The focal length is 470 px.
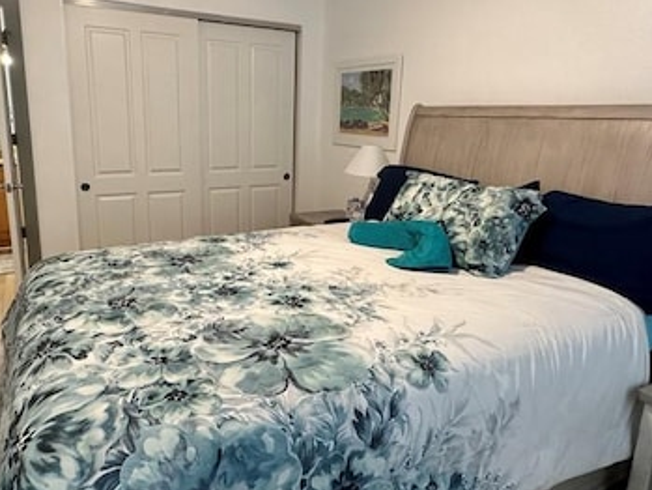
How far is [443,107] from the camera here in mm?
2759

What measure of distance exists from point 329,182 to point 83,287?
8.62 feet

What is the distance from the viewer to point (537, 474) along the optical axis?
1.42m

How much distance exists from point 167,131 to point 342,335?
2.60 metres

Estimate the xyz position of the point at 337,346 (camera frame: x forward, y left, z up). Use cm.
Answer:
(123, -2, -26)

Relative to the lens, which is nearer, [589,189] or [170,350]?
[170,350]

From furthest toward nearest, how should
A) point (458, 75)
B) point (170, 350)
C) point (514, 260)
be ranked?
point (458, 75), point (514, 260), point (170, 350)

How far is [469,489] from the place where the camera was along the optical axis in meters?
1.29

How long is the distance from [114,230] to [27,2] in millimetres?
1512

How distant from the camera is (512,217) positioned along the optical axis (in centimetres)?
189

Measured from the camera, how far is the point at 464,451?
1253mm

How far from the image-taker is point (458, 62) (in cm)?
272

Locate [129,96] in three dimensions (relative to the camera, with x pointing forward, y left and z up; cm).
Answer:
(314, 136, 103)

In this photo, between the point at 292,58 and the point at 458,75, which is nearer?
the point at 458,75

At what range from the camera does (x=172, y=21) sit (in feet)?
10.4

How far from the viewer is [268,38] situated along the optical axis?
3.61 meters

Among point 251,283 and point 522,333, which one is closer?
point 522,333

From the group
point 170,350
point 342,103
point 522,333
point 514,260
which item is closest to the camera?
point 170,350

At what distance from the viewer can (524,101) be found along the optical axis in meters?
2.42

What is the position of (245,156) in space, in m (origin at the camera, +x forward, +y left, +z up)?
(3.74, 0.66, 0.72)

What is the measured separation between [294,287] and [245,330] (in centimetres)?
37

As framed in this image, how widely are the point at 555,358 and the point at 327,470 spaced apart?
0.75 meters

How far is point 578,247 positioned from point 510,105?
941 mm
